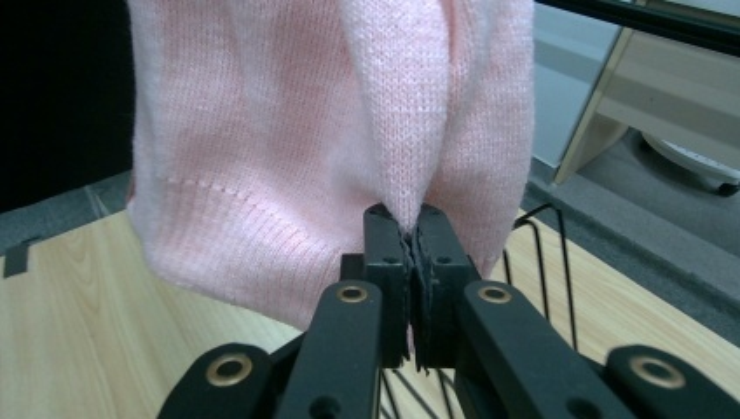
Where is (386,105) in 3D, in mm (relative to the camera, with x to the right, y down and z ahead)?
(4, -24, 89)

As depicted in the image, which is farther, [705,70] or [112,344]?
[705,70]

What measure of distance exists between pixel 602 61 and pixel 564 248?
1000mm

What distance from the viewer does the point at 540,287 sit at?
41.2 centimetres

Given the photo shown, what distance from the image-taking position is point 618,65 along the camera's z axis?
115.8cm

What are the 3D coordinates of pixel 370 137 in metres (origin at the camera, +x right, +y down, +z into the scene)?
(0.000, -0.018, 0.093)

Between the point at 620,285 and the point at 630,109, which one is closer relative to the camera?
the point at 620,285

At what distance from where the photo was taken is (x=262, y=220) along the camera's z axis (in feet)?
0.487

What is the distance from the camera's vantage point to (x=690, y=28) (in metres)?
0.741

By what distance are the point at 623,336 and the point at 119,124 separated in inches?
58.08

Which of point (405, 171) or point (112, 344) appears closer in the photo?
point (405, 171)

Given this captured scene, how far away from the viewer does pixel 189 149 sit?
0.135 m

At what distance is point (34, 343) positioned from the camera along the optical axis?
1.156 ft

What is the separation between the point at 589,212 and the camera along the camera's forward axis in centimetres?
135.8

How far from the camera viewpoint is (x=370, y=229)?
0.304 ft

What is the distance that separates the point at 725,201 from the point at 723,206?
0.130ft

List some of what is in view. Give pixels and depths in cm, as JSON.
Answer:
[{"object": "knit", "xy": [332, 131], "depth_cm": 12.2}]

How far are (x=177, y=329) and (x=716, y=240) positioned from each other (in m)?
1.624
